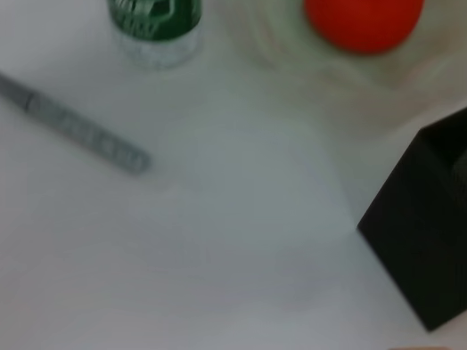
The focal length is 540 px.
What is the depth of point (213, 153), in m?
0.341
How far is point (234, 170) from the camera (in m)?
0.337
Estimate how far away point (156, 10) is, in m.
0.316
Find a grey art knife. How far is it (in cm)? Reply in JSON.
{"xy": [57, 118], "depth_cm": 32.7}
